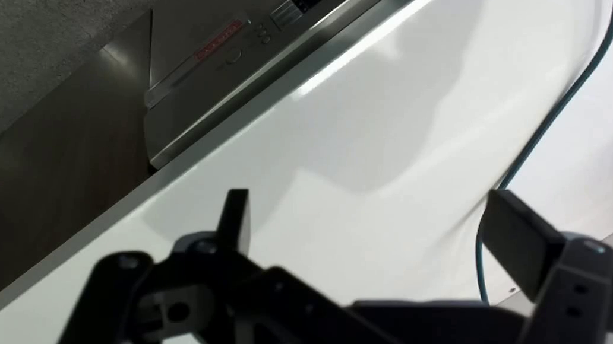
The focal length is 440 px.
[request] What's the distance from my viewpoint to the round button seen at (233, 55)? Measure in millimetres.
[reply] ~497 millimetres
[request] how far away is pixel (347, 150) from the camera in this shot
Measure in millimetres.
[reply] ~496 millimetres
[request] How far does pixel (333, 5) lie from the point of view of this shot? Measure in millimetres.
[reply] ~451 millimetres
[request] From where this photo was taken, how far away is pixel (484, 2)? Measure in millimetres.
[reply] ~438 millimetres
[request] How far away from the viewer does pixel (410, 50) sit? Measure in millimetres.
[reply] ~445 millimetres
